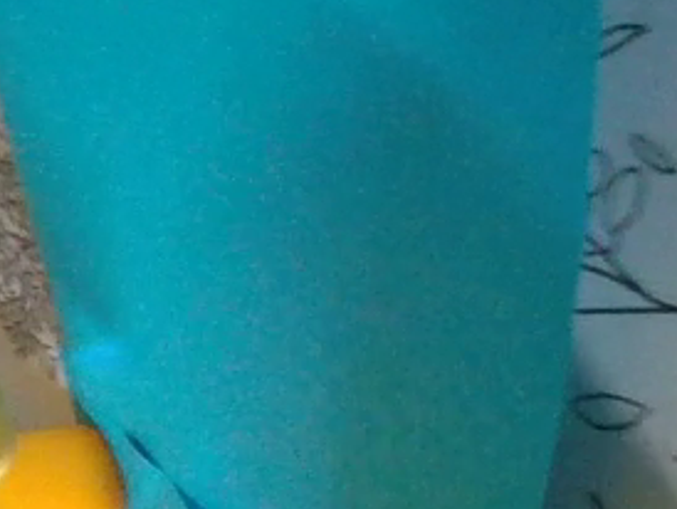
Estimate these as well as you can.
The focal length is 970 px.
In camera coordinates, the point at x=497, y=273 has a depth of 7.9 cm.
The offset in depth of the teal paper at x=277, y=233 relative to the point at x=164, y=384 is -2.4 cm.
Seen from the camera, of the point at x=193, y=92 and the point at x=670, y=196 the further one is the point at x=193, y=92.
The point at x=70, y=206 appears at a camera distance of 13.2 cm.
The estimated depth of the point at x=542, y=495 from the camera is 8.1 cm.
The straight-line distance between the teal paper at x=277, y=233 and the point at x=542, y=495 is 3.7 cm.
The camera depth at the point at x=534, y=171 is 7.4 cm.
